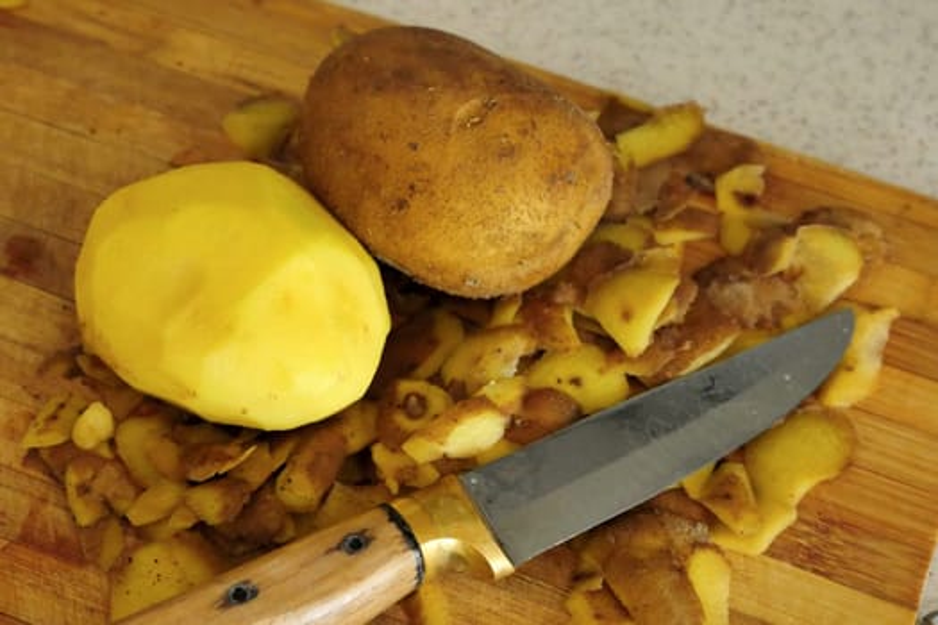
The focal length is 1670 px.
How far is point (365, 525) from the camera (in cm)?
44.5
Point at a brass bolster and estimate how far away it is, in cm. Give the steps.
Pixel: (452, 531)
Edge pixels: (413, 493), (504, 575)
Size in pixels = √((504 - 413)² + (575 - 493)²) = 122 px
Actual size ≈ 3.3 cm
Distance = focal length × actual size / size in pixels = 1670 × 3.3 / 122 = 45.2 cm
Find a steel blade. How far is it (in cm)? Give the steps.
Pixel: (651, 440)
Edge pixels: (486, 522), (851, 333)
Size in pixels = √((851 - 486)² + (522 - 333)²) = 411 px
Actual size ≈ 11.8 cm
Distance = focal length × actual size / size in pixels = 1670 × 11.8 / 411 = 47.9 cm
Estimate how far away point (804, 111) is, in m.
0.628
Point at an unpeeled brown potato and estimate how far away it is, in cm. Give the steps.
Pixel: (451, 159)
Edge pixels: (311, 84), (586, 234)
Size in pixels = √((586 - 311)² + (234 - 84)²) = 313 px
Actual size ≈ 8.9 cm
Distance = focal length × actual size / size in pixels = 1670 × 8.9 / 313 = 47.5 cm
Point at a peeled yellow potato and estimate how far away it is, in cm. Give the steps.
Pixel: (229, 295)
Edge pixels: (86, 238), (379, 356)
Size in pixels = √((379 - 86)² + (356 - 238)²) = 316 px
Actual size ≈ 8.7 cm
Distance = focal length × actual size / size in pixels = 1670 × 8.7 / 316 = 46.0 cm
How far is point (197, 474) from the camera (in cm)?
46.4
